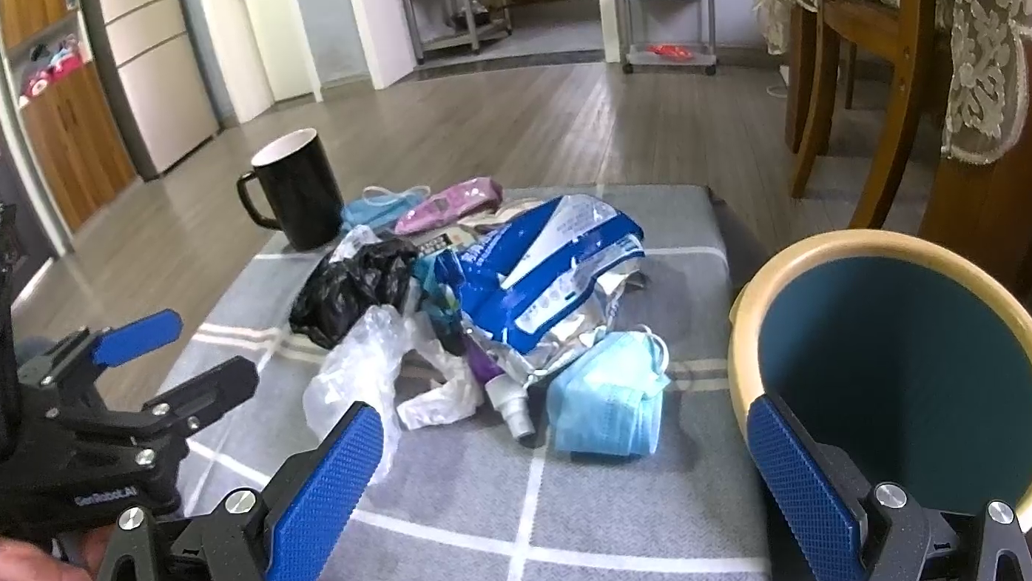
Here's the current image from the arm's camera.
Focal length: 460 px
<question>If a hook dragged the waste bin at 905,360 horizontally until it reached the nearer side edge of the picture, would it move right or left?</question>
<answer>Right</answer>
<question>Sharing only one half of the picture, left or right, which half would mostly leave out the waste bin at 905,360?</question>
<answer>Left</answer>
